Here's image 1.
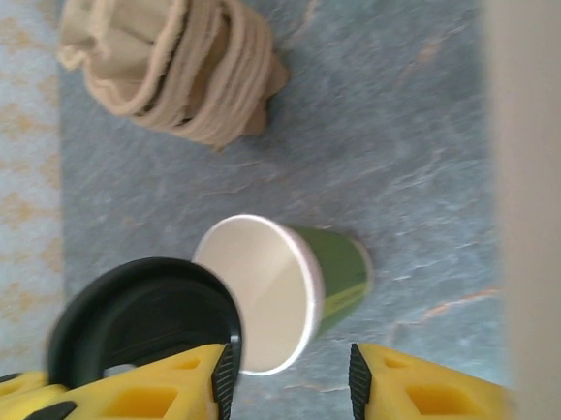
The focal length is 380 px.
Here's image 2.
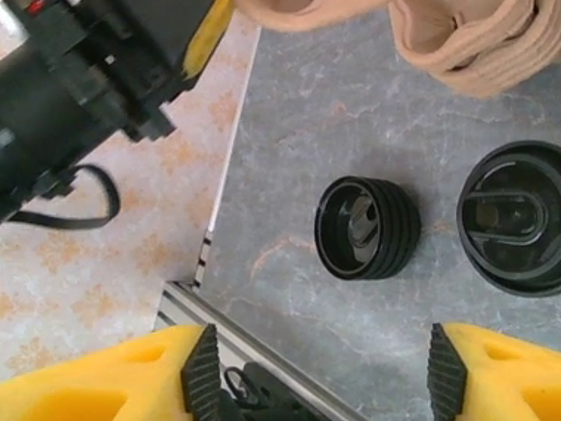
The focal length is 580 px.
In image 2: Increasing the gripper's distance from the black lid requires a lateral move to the left.
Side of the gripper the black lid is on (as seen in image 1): left
